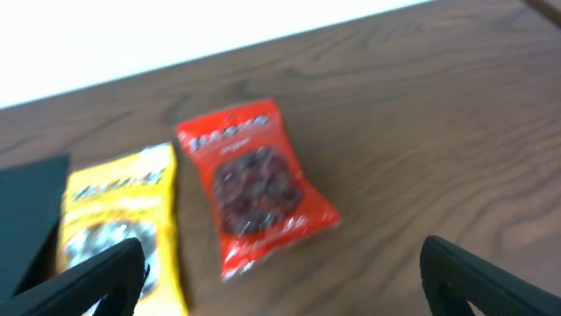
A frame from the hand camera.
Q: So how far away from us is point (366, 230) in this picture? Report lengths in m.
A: 0.271 m
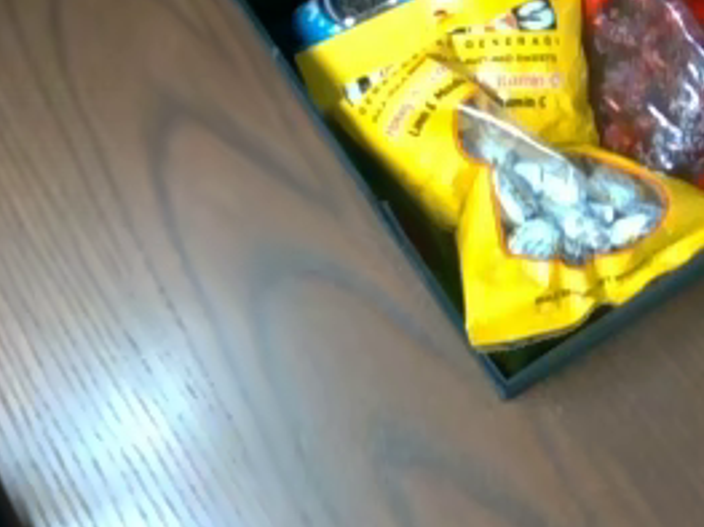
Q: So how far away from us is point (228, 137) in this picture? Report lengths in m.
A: 0.415 m
